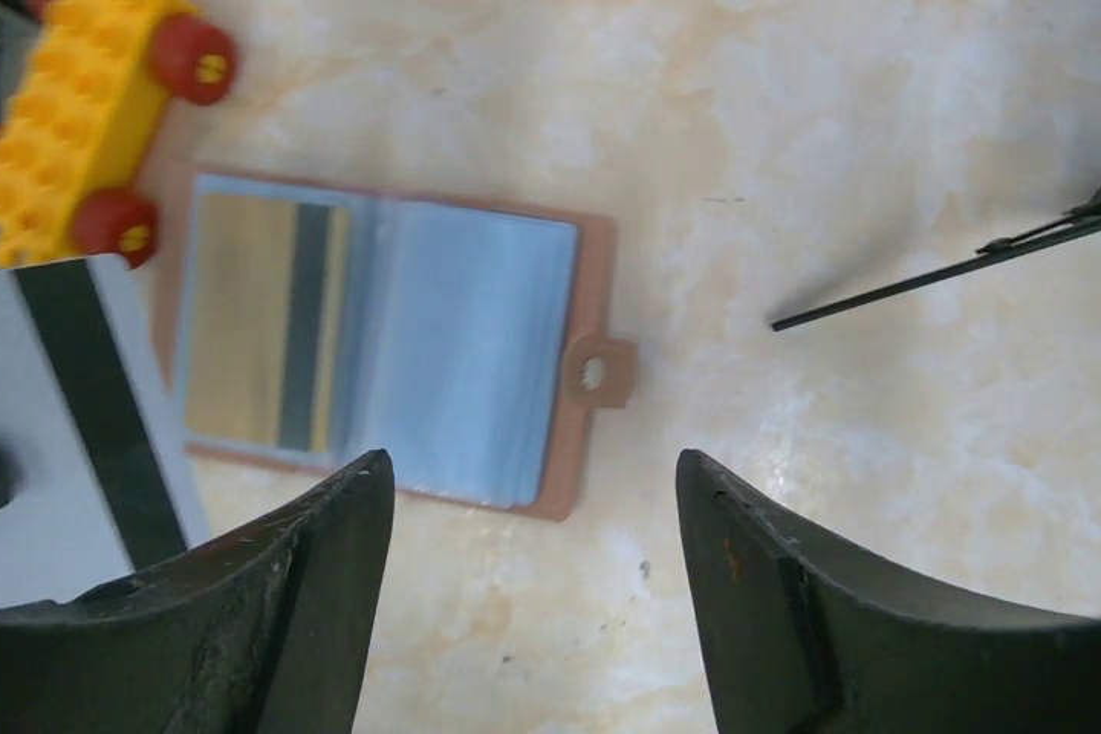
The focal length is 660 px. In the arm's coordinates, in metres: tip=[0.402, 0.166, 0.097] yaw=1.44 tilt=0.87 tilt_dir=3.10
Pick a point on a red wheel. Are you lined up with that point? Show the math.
Red wheel: at (193, 49)
Where the gripper would land if it went straight down: (562, 432)
Gap right in the picture ≈ -0.118 m
Gap up in the picture ≈ 0.125 m
Picture right, in the arm's axes = (cos(yaw), sin(yaw)) = (cos(1.44), sin(1.44)) = (0.130, 0.991)
Picture up, in the arm's axes = (-sin(yaw), cos(yaw)) = (-0.991, 0.130)
Move = gap right × picture right + gap up × picture up = -0.118 × (0.130, 0.991) + 0.125 × (-0.991, 0.130) = (-0.139, -0.101) m
Target = tip + move = (0.402, 0.166) + (-0.139, -0.101) = (0.263, 0.065) m
Distance to move = √((-0.139)² + (-0.101)²) = 0.172 m
Lined up (within 0.02 m)? 0.172 ≥ 0.02, so no
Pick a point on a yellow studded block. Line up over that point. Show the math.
Yellow studded block: at (86, 106)
Where the gripper would land if it went straight down: (562, 432)
Gap right in the picture ≈ -0.151 m
Gap up in the picture ≈ 0.106 m
Picture right, in the arm's axes = (cos(yaw), sin(yaw)) = (cos(1.44), sin(1.44)) = (0.130, 0.991)
Picture up, in the arm's axes = (-sin(yaw), cos(yaw)) = (-0.991, 0.130)
Move = gap right × picture right + gap up × picture up = -0.151 × (0.130, 0.991) + 0.106 × (-0.991, 0.130) = (-0.125, -0.136) m
Target = tip + move = (0.402, 0.166) + (-0.125, -0.136) = (0.277, 0.030) m
Distance to move = √((-0.125)² + (-0.136)²) = 0.185 m
Lined up before the move (within 0.02 m)? 0.185 ≥ 0.02, so no
